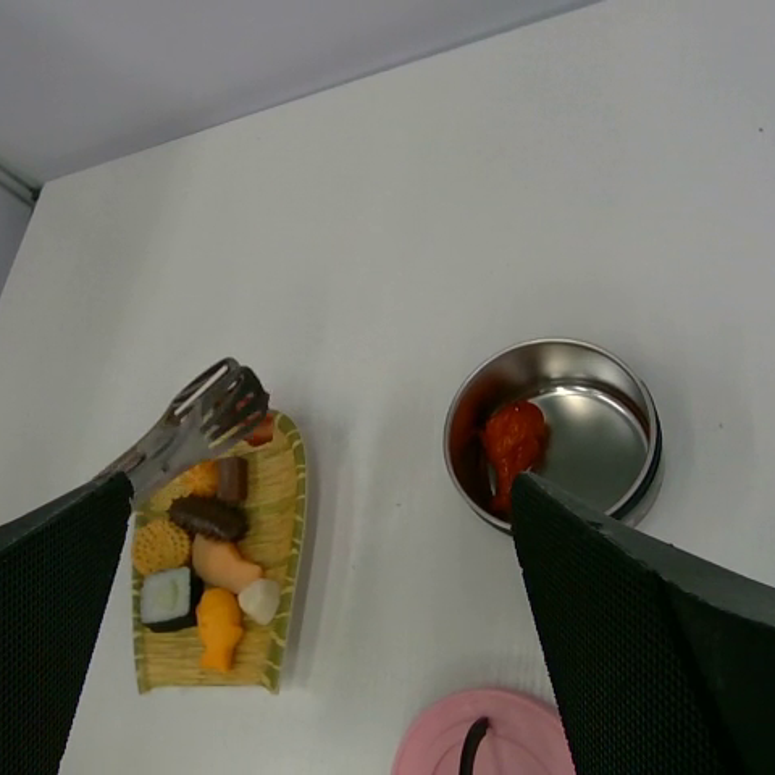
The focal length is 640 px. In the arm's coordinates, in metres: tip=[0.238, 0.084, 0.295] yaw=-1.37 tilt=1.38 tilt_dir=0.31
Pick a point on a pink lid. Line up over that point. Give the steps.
Pink lid: at (522, 743)
Where the gripper would land: (559, 624)
Gap right in the image ~ -0.028 m
Gap up in the image ~ -0.062 m
Image right, in the arm's axes = (cos(yaw), sin(yaw)) = (cos(-1.37), sin(-1.37)) = (0.199, -0.980)
Image up, in the arm's axes = (-sin(yaw), cos(yaw)) = (0.980, 0.199)
Move = gap right * image right + gap up * image up = -0.028 * (0.199, -0.980) + (-0.062) * (0.980, 0.199) = (-0.066, 0.015) m
Goal = tip + move = (0.238, 0.084) + (-0.066, 0.015) = (0.172, 0.099) m
Distance to move = sqrt((-0.066)**2 + 0.015**2) = 0.068 m
Lined up before the move (within 0.02 m)? 0.068 >= 0.02, so no
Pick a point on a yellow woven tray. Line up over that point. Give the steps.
Yellow woven tray: at (275, 507)
Where the gripper would land: (559, 624)
Gap right in the image ~ -0.196 m
Gap up in the image ~ 0.098 m
Image right, in the arm's axes = (cos(yaw), sin(yaw)) = (cos(-1.37), sin(-1.37)) = (0.199, -0.980)
Image up, in the arm's axes = (-sin(yaw), cos(yaw)) = (0.980, 0.199)
Move = gap right * image right + gap up * image up = -0.196 * (0.199, -0.980) + 0.098 * (0.980, 0.199) = (0.057, 0.212) m
Goal = tip + move = (0.238, 0.084) + (0.057, 0.212) = (0.295, 0.296) m
Distance to move = sqrt(0.057**2 + 0.212**2) = 0.220 m
Lined up before the move (within 0.02 m)? 0.220 >= 0.02, so no
